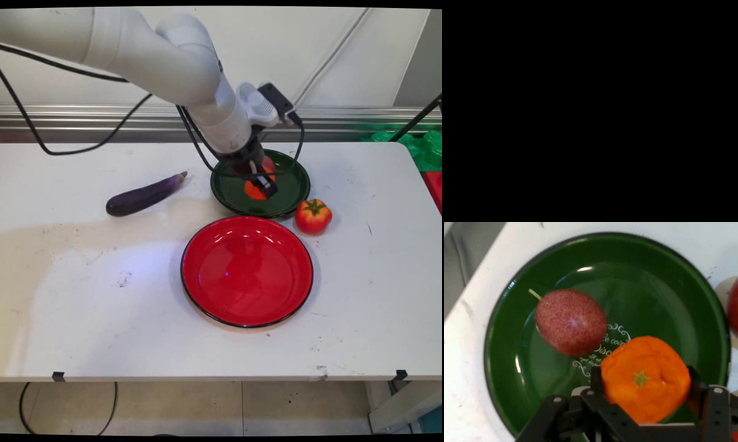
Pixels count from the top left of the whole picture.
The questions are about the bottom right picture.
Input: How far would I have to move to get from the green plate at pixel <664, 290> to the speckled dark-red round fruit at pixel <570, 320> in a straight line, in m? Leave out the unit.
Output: 0.103
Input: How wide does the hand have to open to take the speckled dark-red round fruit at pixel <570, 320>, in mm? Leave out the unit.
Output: 64
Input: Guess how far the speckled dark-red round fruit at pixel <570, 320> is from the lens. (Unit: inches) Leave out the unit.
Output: 8.9
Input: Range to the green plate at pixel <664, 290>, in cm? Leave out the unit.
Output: 27.0
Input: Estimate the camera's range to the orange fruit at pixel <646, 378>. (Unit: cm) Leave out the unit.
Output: 15.6
